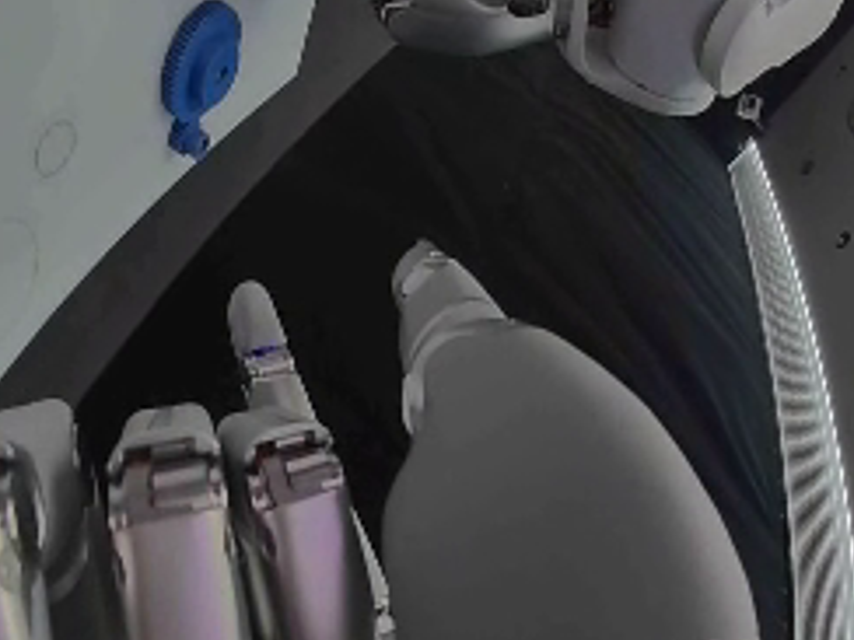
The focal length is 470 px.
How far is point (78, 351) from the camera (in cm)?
28.5
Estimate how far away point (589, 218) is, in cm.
129.9
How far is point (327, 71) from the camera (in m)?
0.477
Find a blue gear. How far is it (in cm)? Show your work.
Position in the image: (204, 61)
Endpoints: (174, 146), (223, 0)
Size in pixels = √((223 - 174)² + (146 - 0)²) = 154 px
Actual size ≈ 7.8 cm
Distance = focal length × actual size / size in pixels = 470 × 7.8 / 154 = 23.8 cm
